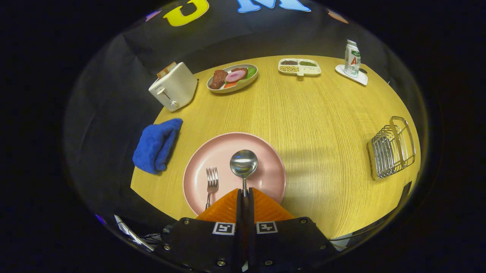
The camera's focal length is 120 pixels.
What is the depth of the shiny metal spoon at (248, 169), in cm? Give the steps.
Actual size ≈ 3.2 cm
Edges: (236, 176), (257, 165)
Apparent size = √((257 − 236)² + (176 − 165)²) = 24 px
Depth = focal length × actual size / apparent size = 120 × 3.2 / 24 = 16.0 cm
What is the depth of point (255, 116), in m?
0.28
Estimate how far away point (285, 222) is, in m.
0.07
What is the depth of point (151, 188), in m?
0.24
